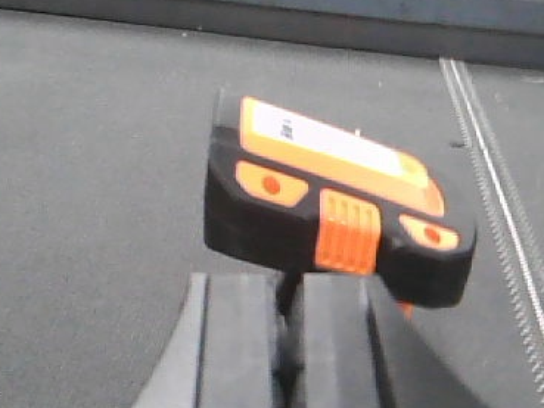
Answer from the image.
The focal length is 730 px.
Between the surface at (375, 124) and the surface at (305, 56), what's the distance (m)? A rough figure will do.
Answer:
Best guess: 0.17 m.
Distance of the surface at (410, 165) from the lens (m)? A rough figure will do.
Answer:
Looks like 0.27 m.
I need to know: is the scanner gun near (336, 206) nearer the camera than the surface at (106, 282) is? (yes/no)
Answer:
yes
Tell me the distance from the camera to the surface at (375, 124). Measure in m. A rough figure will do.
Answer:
I'd estimate 0.67 m.
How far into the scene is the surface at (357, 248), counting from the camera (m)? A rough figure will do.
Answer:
Estimated at 0.24 m.
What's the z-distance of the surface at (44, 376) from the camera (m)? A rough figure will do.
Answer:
Maybe 0.39 m.
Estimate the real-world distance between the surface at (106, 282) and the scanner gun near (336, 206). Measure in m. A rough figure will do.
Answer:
Just about 0.26 m.
